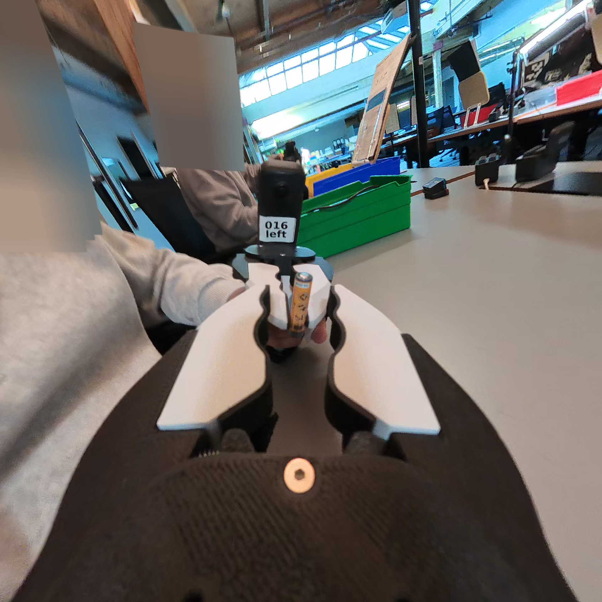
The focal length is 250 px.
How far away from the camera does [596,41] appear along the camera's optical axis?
51.17 inches

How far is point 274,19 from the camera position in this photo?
4.610 metres

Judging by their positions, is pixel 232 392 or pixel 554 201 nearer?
pixel 232 392

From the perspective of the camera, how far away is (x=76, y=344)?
0.802 ft

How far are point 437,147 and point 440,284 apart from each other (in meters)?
3.199

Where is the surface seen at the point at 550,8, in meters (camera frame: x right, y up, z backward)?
(4.215, 4.946, -4.268)

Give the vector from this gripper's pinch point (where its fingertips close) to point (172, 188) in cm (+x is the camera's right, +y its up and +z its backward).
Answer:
(-63.8, 55.3, -110.9)

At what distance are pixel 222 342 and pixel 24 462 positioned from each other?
0.231 m

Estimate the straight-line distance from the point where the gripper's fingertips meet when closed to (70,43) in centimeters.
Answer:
561.2

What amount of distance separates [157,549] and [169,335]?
0.445 metres

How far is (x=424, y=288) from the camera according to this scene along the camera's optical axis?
32.8 cm

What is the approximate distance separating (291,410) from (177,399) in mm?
179

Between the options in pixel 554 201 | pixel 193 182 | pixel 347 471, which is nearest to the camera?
pixel 347 471

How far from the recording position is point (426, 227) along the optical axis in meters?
0.510

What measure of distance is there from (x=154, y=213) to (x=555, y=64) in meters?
2.999

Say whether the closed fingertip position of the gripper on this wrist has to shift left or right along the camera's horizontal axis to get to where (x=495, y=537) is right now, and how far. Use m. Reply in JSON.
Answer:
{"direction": "right", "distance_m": 0.034}

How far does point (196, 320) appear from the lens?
1.242 feet

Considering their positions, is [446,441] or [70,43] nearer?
[446,441]

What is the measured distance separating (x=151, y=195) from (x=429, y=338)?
1.257 meters

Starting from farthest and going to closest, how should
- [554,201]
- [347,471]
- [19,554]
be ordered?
[554,201], [19,554], [347,471]

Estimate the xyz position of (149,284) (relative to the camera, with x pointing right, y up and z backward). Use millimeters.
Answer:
(-241, 26, -401)

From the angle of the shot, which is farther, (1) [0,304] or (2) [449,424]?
(1) [0,304]

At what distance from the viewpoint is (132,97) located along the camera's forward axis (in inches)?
181.46

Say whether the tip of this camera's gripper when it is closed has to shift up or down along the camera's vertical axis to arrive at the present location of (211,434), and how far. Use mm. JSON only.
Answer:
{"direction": "down", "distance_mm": 41}

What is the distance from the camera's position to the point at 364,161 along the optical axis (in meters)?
1.220

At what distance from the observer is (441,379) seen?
0.251ft

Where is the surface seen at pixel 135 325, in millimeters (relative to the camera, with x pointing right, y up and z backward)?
(-225, -33, -343)
